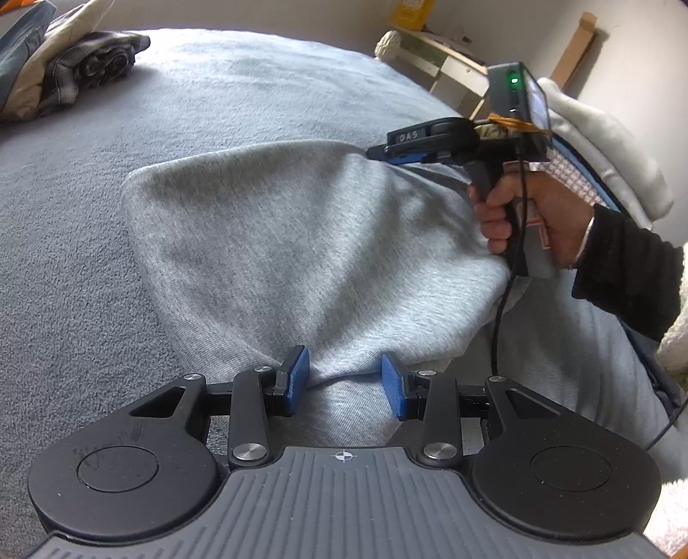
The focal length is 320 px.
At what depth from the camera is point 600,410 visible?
0.804 ft

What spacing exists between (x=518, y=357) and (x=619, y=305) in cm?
11.1

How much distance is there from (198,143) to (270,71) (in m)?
0.305

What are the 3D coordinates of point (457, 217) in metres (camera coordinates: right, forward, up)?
(0.107, 0.295, 0.064)

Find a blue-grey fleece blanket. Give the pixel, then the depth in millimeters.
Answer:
(215,99), 318 millimeters

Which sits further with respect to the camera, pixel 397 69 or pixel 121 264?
pixel 397 69

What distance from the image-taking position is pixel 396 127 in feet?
1.487

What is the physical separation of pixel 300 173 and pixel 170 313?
0.145 meters

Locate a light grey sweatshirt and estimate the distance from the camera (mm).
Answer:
(293, 241), 195 mm

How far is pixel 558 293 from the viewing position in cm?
32.7

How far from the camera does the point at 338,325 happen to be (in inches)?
6.97

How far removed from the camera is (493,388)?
0.088 m

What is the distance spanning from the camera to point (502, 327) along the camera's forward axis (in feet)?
0.823

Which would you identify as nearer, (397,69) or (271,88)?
(271,88)

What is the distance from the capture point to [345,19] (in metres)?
1.247

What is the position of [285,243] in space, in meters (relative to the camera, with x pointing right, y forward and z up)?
(-0.037, 0.193, 0.024)

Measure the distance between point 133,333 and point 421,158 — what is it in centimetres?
26.0

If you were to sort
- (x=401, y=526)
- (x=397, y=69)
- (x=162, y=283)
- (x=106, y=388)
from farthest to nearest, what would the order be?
(x=397, y=69), (x=162, y=283), (x=106, y=388), (x=401, y=526)

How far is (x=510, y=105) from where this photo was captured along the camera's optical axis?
19.7 cm
